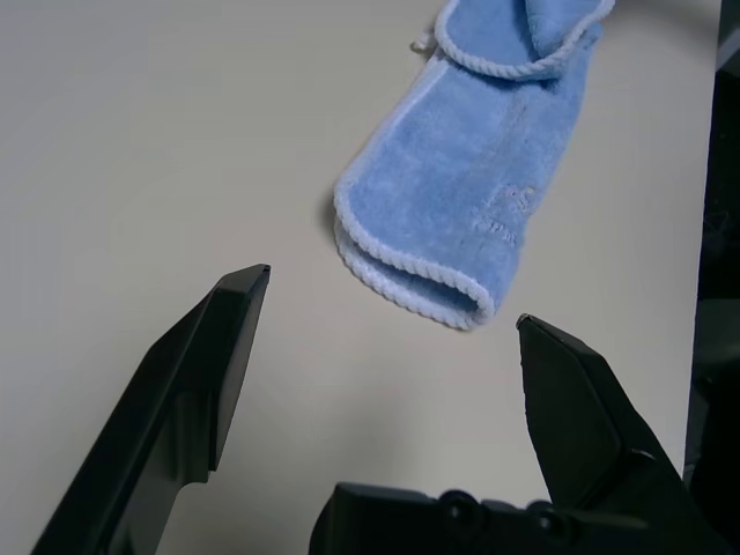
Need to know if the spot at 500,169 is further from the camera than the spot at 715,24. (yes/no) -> no
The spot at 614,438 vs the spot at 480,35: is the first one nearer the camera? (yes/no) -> yes
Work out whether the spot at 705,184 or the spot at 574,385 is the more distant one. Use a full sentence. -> Out of the spot at 705,184 and the spot at 574,385, the one further from the camera is the spot at 705,184.
